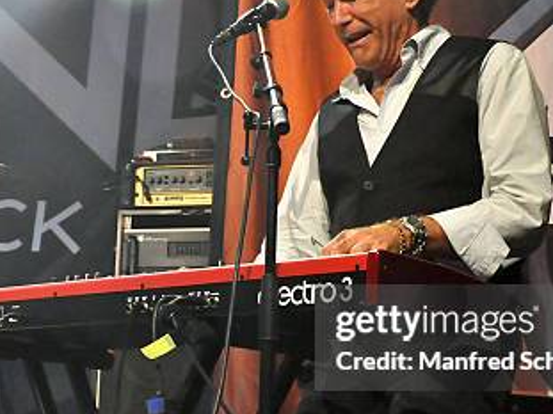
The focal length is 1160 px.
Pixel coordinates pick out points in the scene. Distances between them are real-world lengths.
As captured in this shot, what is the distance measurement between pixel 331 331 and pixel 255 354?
1647mm

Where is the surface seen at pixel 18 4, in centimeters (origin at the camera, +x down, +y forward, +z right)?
(-89, 506, -114)

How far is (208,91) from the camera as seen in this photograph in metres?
4.91

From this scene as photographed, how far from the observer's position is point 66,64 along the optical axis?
17.0ft

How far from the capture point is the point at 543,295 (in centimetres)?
350

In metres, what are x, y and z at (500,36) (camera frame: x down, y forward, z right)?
(-0.54, 3.70, 0.71)

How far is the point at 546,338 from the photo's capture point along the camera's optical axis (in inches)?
141

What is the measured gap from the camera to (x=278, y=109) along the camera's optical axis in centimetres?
223

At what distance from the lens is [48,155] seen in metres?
5.19

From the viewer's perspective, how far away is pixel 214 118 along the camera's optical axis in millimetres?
5053

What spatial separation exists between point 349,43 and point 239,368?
4.83ft

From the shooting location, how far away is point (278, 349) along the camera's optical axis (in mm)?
2318

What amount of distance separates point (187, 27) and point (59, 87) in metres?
0.64

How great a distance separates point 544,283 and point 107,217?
2308 mm

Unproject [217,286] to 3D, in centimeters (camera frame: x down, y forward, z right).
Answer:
(15, 219, -11)

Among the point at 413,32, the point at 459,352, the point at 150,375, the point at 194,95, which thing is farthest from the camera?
the point at 194,95

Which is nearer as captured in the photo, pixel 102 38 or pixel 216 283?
pixel 216 283

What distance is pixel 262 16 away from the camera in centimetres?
234

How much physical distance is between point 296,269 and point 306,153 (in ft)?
2.10

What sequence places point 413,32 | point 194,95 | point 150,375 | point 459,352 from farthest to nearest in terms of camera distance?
point 194,95 → point 150,375 → point 413,32 → point 459,352

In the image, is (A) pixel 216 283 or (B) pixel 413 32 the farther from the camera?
(B) pixel 413 32

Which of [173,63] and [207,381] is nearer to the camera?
[207,381]

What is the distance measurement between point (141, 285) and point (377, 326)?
0.48m
